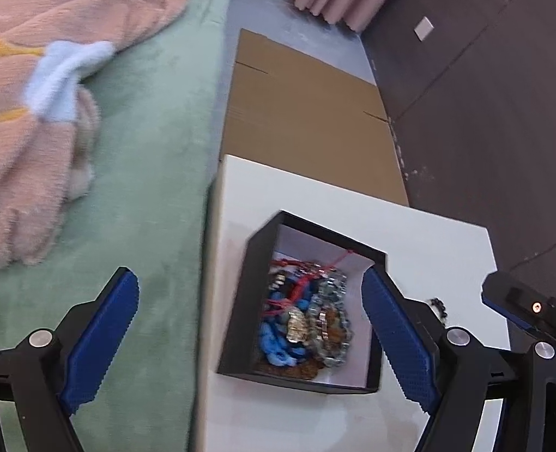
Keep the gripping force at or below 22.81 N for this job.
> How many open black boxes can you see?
One
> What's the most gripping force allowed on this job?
22.81 N
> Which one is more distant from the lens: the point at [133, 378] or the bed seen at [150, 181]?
the bed seen at [150, 181]
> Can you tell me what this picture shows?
A gripper is held above a white surface with an open box of beaded jewelry on it, next to what looks like a bed with a green cover and a fuzzy blanket.
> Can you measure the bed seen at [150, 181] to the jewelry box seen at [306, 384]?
20.2 centimeters
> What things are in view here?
There is a black box of colorful jewelry on a white surface, a small item beside it, a brown cardboard-like panel, a green sheet, a fuzzy pink and orange blanket, and black and blue gripper fingers.
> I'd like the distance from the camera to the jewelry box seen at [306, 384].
20.4 centimeters
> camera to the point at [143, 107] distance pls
29.5 centimeters
